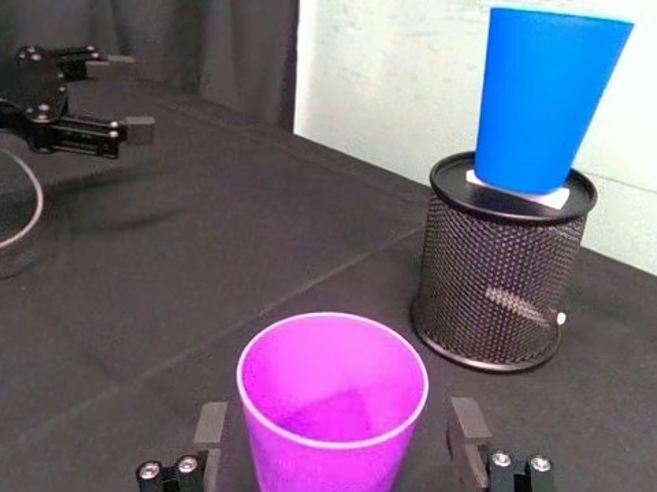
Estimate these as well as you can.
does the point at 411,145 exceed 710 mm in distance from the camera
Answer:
Yep
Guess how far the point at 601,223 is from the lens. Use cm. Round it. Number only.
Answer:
72
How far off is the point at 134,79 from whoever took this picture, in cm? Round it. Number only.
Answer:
83
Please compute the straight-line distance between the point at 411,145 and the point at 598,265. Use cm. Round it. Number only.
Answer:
52
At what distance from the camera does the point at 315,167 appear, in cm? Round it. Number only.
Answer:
56
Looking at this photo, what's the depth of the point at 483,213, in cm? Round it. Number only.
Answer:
26
